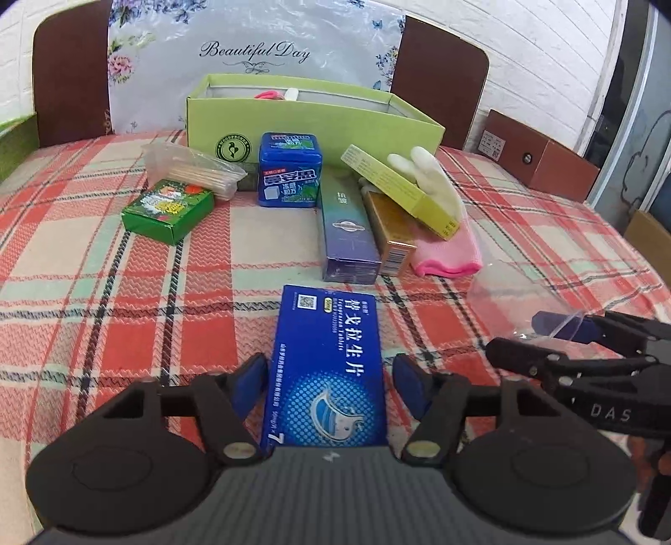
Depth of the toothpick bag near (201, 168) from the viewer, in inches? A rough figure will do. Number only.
9
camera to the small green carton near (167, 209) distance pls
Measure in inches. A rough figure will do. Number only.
8
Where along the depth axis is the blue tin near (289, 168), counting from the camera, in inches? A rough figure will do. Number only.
10
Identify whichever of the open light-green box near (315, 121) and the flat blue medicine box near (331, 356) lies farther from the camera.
open light-green box
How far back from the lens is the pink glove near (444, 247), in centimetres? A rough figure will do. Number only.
26
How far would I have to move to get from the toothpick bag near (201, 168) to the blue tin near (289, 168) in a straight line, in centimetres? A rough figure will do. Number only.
8
